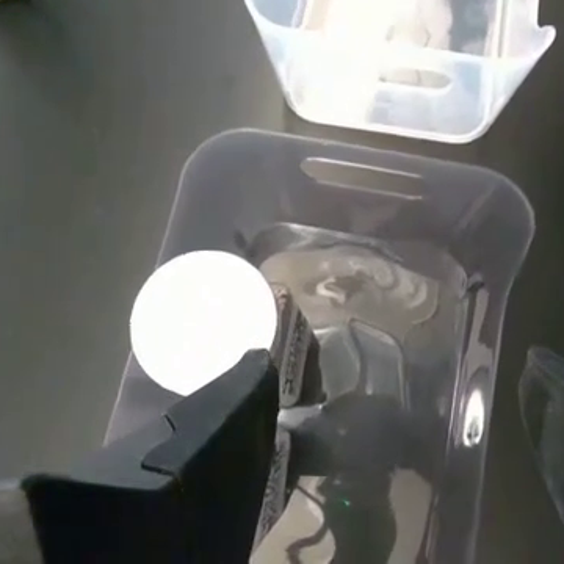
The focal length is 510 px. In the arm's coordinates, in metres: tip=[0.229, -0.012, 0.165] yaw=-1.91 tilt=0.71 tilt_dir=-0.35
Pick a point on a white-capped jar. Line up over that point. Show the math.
White-capped jar: pixel (204, 320)
Going straight down, the gripper lands at: (369, 437)
Gap right in the image ~ -0.056 m
Gap up in the image ~ 0.026 m
Image right, in the arm's axes = (cos(yaw), sin(yaw)) = (cos(-1.91), sin(-1.91)) = (-0.333, -0.943)
Image up, in the arm's axes = (-sin(yaw), cos(yaw)) = (0.943, -0.333)
Move = gap right * image right + gap up * image up = -0.056 * (-0.333, -0.943) + 0.026 * (0.943, -0.333) = (0.043, 0.044) m
New position = tip + move = (0.229, -0.012) + (0.043, 0.044) = (0.272, 0.032) m
Distance to move = sqrt(0.043**2 + 0.044**2) = 0.062 m
Lined up to begin with (within 0.02 m)? 0.062 >= 0.02, so no
